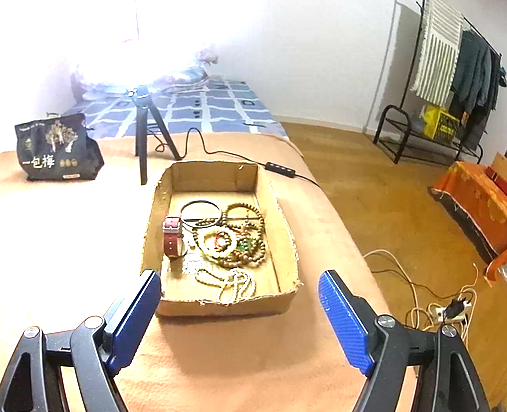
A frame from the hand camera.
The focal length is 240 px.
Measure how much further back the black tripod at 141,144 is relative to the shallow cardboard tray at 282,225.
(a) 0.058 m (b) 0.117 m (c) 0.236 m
(b)
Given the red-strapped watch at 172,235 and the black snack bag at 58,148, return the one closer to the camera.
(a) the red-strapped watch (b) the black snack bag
(a)
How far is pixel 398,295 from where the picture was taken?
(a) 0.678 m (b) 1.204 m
(a)
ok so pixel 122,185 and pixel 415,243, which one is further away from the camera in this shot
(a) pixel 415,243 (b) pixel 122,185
(a)
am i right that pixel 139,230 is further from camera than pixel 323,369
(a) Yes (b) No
(a)
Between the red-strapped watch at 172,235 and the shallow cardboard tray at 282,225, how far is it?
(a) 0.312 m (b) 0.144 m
(b)
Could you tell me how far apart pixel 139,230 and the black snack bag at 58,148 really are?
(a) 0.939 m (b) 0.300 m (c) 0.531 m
(b)
